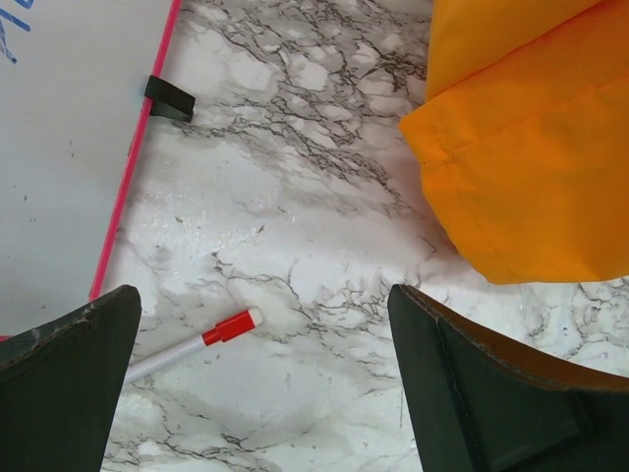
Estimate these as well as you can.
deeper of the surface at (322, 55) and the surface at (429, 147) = surface at (322, 55)
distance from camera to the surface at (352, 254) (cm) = 30.2
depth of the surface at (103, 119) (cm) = 23.4
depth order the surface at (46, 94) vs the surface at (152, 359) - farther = surface at (152, 359)
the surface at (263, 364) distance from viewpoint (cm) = 28.3
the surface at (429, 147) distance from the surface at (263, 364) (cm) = 17.2
